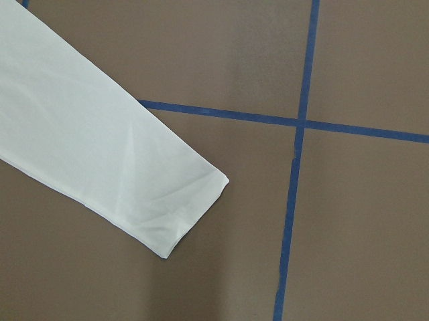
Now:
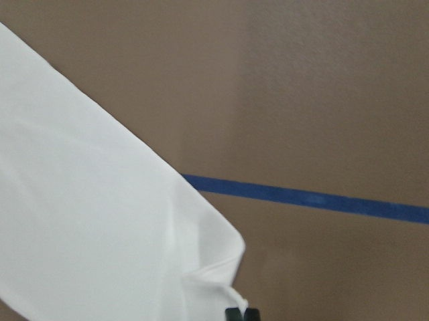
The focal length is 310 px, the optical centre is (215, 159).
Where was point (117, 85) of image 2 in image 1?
[74, 41]
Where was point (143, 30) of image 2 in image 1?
[93, 10]
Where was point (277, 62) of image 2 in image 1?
[168, 34]
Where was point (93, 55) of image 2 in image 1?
[60, 21]
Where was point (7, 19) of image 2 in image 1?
out of view
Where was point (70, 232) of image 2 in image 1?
[37, 126]
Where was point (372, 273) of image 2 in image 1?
[208, 145]
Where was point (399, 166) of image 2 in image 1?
[225, 91]
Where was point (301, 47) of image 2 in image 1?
[182, 28]
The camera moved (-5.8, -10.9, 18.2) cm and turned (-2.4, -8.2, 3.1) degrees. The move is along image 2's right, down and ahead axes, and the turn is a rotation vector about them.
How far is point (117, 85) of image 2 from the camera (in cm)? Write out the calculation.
In image 1: (74, 41)
Lens distortion: small
Corrected for the turn = (74, 41) rotated by (2.4, 8.2, -3.1) degrees = (117, 39)
Disparity in y = 39 - 85 = -46 px
Pixels from centre = 39 - 159 = -120 px
Depth = (focal length · move down - pixels from centre · move ahead) / disparity = (310 · (-10.9) - (-120) · 18.2) / (-46) = (-3379 - (-2184)) / (-46) = -1195 / (-46) = 26.0 cm
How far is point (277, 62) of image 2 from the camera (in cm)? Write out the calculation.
In image 1: (168, 34)
Lens distortion: small
Corrected for the turn = (168, 34) rotated by (2.4, 8.2, -3.1) degrees = (205, 22)
Disparity in x = 205 - 277 = -72 px
Pixels from centre = 205 - 215 = -10 px
Depth = (focal length · move right - pixels from centre · move ahead) / disparity = (310 · (-5.8) - (-10) · 18.2) / (-72) = (-1798 - (-182)) / (-72) = -1616 / (-72) = 22.4 cm
